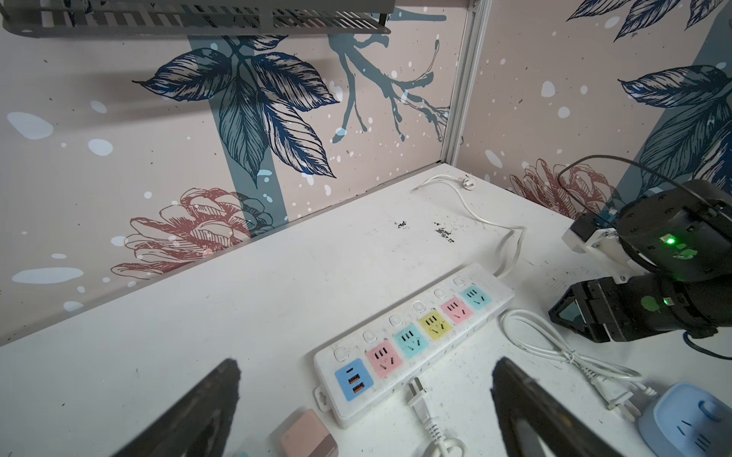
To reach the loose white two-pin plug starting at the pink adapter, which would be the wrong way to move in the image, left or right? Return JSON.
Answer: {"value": "left"}
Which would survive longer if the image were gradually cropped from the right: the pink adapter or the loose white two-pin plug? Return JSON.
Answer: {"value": "the pink adapter"}
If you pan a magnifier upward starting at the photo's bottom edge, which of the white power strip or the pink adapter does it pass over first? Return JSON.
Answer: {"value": "the pink adapter"}
